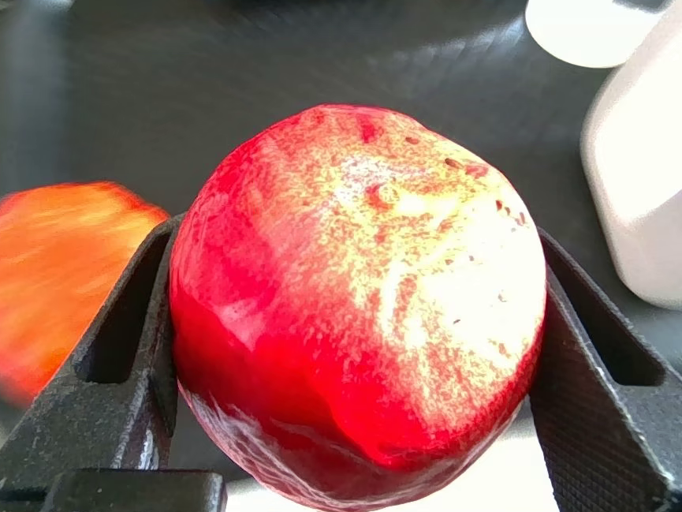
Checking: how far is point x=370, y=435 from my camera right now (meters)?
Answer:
0.076 m
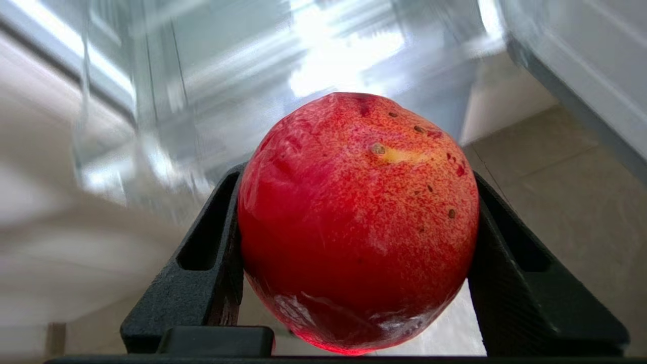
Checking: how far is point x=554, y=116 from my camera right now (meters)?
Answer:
1.169 m
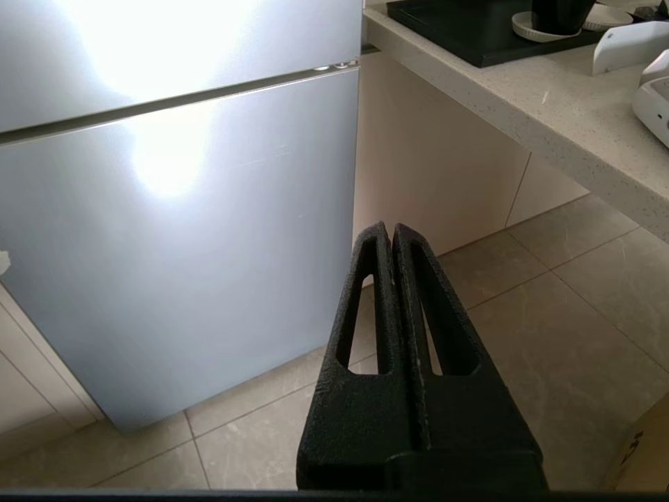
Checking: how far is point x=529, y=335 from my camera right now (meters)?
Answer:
1.290 m
